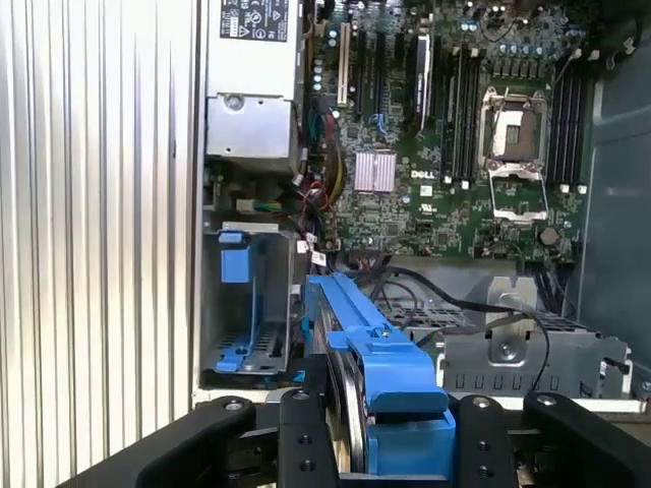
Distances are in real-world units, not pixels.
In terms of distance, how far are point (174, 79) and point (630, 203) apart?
1.702 ft

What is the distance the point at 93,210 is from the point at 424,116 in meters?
0.402

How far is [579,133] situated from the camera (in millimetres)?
463

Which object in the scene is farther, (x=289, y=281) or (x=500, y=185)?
(x=500, y=185)

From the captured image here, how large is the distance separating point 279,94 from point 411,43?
7.32 inches

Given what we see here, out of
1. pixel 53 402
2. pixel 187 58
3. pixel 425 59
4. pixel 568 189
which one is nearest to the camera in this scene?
pixel 187 58

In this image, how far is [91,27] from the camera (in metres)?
0.464

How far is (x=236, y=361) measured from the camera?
0.342 meters

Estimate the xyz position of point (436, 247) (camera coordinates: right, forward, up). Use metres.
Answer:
(0.131, 0.474, 0.002)

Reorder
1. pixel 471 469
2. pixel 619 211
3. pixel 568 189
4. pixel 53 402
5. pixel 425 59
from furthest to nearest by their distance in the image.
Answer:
1. pixel 53 402
2. pixel 568 189
3. pixel 619 211
4. pixel 425 59
5. pixel 471 469

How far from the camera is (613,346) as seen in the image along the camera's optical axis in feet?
1.146

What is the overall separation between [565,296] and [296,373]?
0.366 m

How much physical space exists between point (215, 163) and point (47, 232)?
1.001 feet

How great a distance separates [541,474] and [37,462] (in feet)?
1.984

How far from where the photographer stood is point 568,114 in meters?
0.462

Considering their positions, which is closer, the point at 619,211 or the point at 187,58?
the point at 187,58

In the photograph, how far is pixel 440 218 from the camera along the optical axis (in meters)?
0.470

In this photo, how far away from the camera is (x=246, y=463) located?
0.336 feet

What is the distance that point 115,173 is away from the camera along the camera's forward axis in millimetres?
485

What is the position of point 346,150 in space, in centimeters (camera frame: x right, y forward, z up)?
(2.4, 45.9, 11.3)

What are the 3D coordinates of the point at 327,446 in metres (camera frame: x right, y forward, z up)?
(0.000, 0.085, -0.042)

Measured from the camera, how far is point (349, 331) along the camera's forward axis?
13.8cm

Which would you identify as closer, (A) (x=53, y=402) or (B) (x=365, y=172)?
(B) (x=365, y=172)
